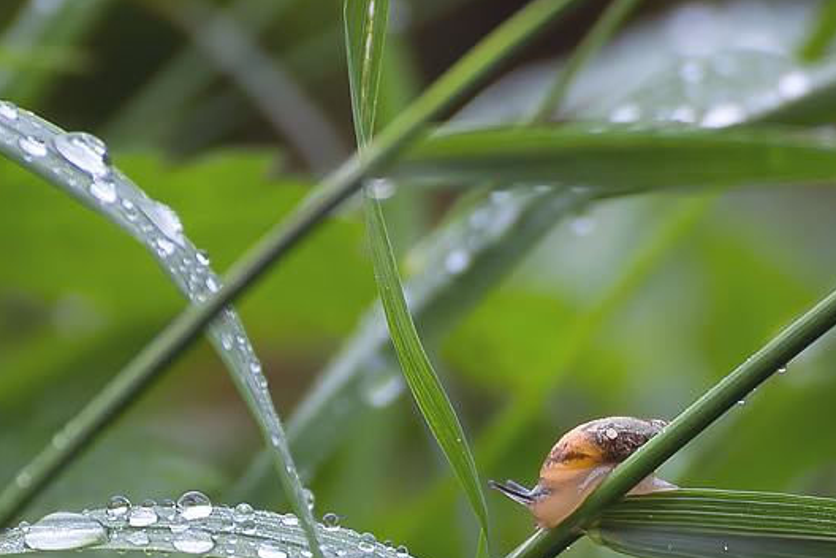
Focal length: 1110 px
Q: Could you tell me how far apart the snail shell at pixel x=585, y=466 and the green leaf at pixel x=649, y=157 really are?
A: Just about 25 mm.
Q: Need depth of the snail shell at pixel x=585, y=466 from the camera.
A: Its depth is about 84 mm.
Q: How much distance separates the camera from the green leaf at pixel x=649, y=157?
A: It's roughly 73 mm from the lens.
Q: distance the point at x=494, y=156 and the point at x=759, y=531
A: Straight line: 29 mm.
Q: Work out how far the point at x=59, y=238 is from the camera's viewpoint.
A: Somewhere near 119 mm.
Q: So how far is the point at x=59, y=238 from the point at x=794, y=536?
A: Just about 78 mm.
Q: Give the depth of the point at x=794, y=536 relative to the camera.
A: Maybe 70 mm.
